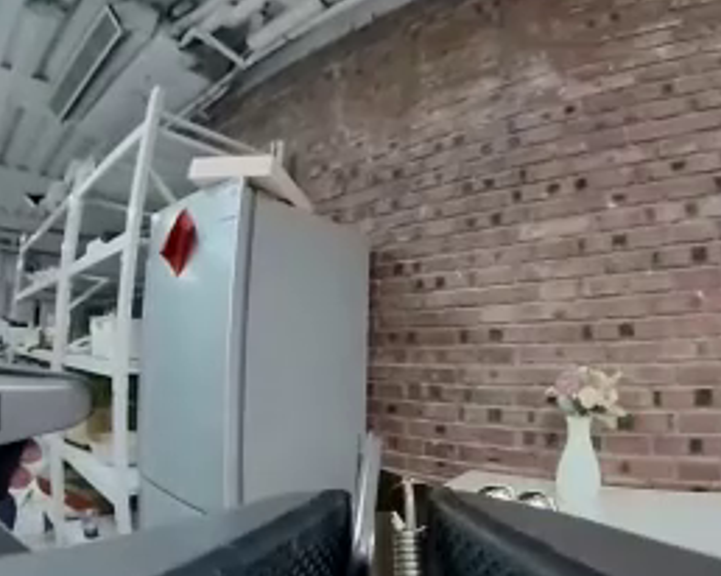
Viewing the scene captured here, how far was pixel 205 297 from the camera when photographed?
3.639 feet

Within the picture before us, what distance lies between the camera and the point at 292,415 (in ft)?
3.82

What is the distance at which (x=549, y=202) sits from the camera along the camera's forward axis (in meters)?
1.20

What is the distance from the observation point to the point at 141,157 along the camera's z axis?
4.665ft

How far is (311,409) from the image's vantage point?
1.22 meters

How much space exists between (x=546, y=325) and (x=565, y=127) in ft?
2.06

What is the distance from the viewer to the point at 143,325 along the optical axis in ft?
4.33

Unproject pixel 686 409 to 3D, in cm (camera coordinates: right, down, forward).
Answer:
(81.9, 31.4, 88.5)

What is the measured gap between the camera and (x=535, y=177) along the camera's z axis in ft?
4.06

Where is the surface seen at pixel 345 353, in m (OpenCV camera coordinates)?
(-0.050, 0.214, 1.365)

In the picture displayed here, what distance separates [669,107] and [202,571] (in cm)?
142.9

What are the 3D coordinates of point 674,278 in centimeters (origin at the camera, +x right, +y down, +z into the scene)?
(82.3, -2.2, 94.9)

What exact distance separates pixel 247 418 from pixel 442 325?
26.70 inches

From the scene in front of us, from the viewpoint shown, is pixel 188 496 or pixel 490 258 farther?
pixel 490 258

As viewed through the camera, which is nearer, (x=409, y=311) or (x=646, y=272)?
(x=646, y=272)

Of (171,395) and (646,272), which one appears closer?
(646,272)

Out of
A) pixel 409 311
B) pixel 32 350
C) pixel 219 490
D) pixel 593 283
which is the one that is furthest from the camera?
pixel 32 350

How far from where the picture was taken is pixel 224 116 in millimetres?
2558

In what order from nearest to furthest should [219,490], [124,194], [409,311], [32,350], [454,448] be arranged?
[219,490], [454,448], [409,311], [124,194], [32,350]

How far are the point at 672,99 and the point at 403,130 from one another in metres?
0.96

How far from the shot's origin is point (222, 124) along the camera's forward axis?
8.427 ft

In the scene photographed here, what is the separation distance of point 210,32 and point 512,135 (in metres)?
1.69

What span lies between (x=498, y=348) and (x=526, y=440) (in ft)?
0.93
